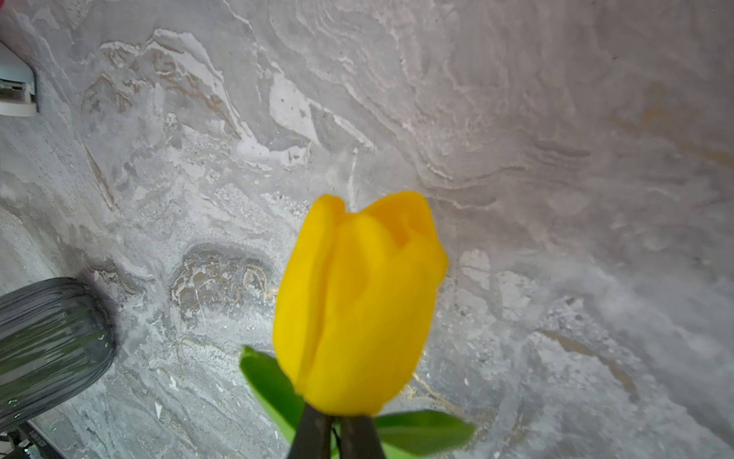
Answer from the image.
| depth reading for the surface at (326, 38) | 12 centimeters |
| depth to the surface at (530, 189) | 11 centimeters |
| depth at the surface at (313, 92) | 13 centimeters |
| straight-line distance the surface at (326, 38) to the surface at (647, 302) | 16 centimeters |
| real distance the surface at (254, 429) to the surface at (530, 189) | 23 centimeters |
